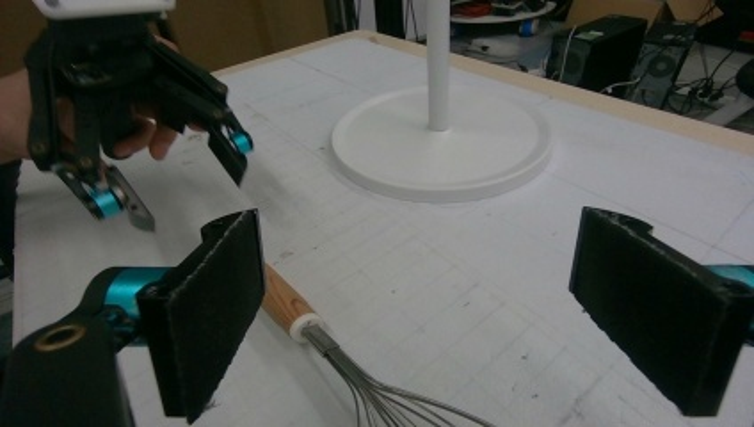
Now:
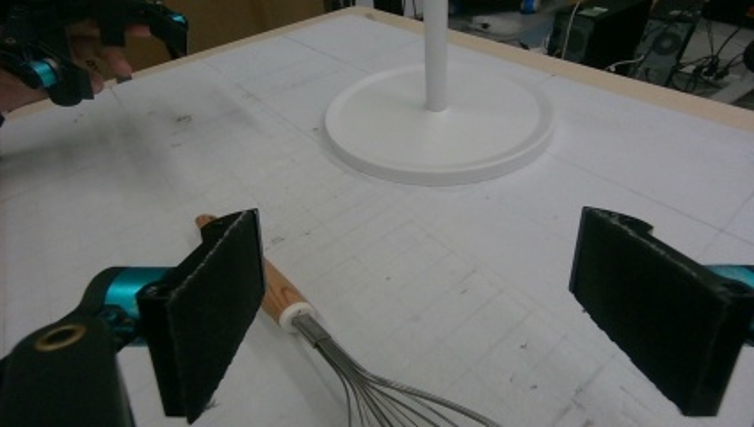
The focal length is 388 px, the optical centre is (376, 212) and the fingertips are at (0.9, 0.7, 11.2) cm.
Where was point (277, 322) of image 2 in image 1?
[287, 332]
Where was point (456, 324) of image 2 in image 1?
[459, 335]
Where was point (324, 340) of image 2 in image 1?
[333, 350]
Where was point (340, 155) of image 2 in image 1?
[346, 173]
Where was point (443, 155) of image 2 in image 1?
[446, 174]
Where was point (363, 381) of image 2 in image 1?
[371, 388]
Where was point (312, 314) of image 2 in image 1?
[320, 324]
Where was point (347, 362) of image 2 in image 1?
[356, 370]
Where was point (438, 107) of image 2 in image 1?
[440, 127]
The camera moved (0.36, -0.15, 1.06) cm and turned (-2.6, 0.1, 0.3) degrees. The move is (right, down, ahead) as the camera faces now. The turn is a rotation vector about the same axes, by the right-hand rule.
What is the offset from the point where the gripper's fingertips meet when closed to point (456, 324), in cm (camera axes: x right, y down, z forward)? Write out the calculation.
In image 1: (459, 335)
Lens distortion: small
Corrected for the turn = (459, 335) rotated by (2.6, -0.1, -0.3) degrees = (458, 315)
Shift in y = 315 - 324 = -9 px, too small to triangulate
Estimated depth ≈ 20.3 cm
Right of the camera = (x - centre x) × depth / focal length = (456 - 376) × 20.3 / 388 = 4.2 cm
Down from the camera = (y - centre y) × depth / focal length = (324 - 212) × 20.3 / 388 = 5.9 cm
Offset = (right, down, depth) - fingertips = (4.2, 5.9, 20.3) - (0.9, 0.7, 11.2) = (3.3, 5.2, 9.1) cm
Between the fingers? no
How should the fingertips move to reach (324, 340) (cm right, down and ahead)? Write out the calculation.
In image 1: (333, 350)
Lens distortion: small
Corrected for the turn = (333, 350) rotated by (2.6, -0.1, -0.3) degrees = (334, 331)
Shift in x = 334 - 324 = 10 px
Pixels from centre = 334 - 376 = -42 px
Depth = (focal length × move right - pixels from centre × move ahead) / shift = (388 × 0.36 - (-42) × 1.06) / 10 = (139.68 - (-44.52)) / 10 = 184.2 / 10 = 18.4 cm
Right of the camera = (x - centre x) × depth / focal length = (324 - 376) × 18.4 / 388 = -2.5 cm
Down from the camera = (y - centre y) × depth / focal length = (340 - 212) × 18.4 / 388 = 6.1 cm
Offset = (right, down, depth) - fingertips = (-2.5, 6.1, 18.4) - (0.9, 0.7, 11.2) = (-3.4, 5.4, 7.2) cm
Between the fingers? no
